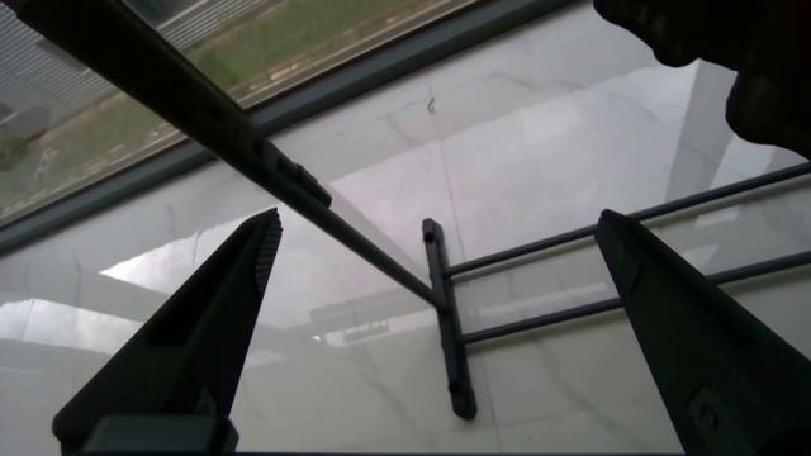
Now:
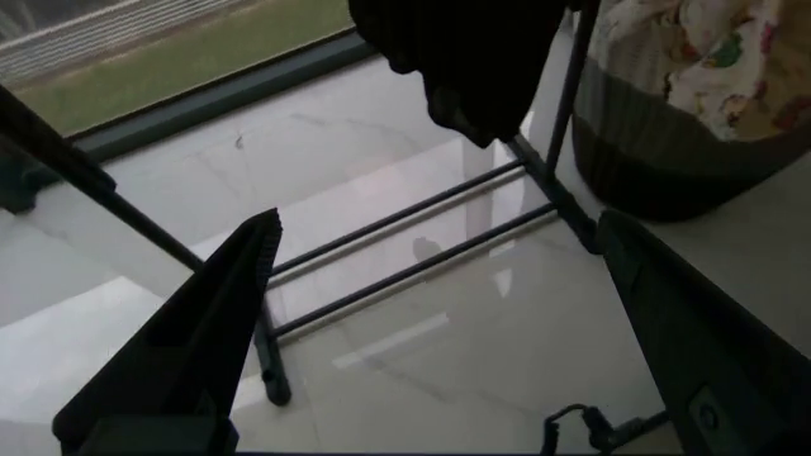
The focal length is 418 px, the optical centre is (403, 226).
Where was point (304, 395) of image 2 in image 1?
[491, 415]
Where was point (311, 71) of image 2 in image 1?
[519, 15]
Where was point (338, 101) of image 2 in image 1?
[552, 54]
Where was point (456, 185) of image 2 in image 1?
[722, 183]
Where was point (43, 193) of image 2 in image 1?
hidden
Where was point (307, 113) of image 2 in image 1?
[510, 70]
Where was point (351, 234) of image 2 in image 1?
[560, 235]
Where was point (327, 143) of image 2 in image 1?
[534, 111]
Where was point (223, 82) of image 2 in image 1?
[417, 35]
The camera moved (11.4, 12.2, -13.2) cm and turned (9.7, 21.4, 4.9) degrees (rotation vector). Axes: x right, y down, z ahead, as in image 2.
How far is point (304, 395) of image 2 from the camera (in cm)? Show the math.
In image 1: (491, 415)
Lens distortion: small
Corrected for the turn = (491, 415) rotated by (-9.7, -21.4, -4.9) degrees = (354, 502)
Shift in y = 502 - 395 = 107 px
Pixels from centre = 502 - 226 = 276 px
Depth = (focal length * move down - pixels from centre * move ahead) / shift = (418 * 12.2 - 276 * (-13.2)) / 107 = (5099.6 - (-3643.2)) / 107 = 8742.8 / 107 = 81.7 cm
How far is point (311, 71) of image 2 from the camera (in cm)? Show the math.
In image 1: (519, 15)
Lens distortion: small
Corrected for the turn = (519, 15) rotated by (-9.7, -21.4, -4.9) degrees = (344, 100)
Shift in x = 344 - 311 = 33 px
Pixels from centre = 344 - 403 = -59 px
Depth = (focal length * move right - pixels from centre * move ahead) / shift = (418 * 11.4 - (-59) * (-13.2)) / 33 = (4765.2 - 778.8) / 33 = 3986.4 / 33 = 120.8 cm
